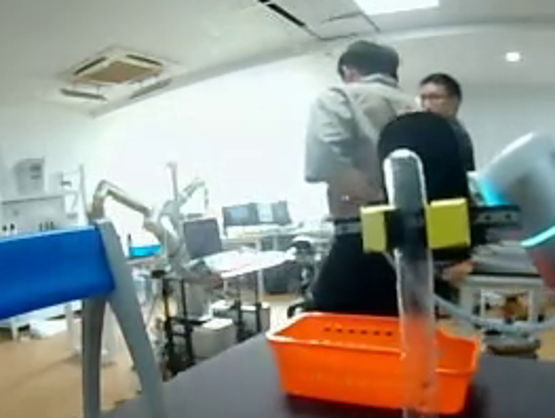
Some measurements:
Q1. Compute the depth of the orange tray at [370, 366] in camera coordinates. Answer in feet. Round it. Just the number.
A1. 2

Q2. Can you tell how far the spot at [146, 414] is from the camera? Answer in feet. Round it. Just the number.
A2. 2

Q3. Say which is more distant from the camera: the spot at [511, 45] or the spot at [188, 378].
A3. spot at [511, 45]

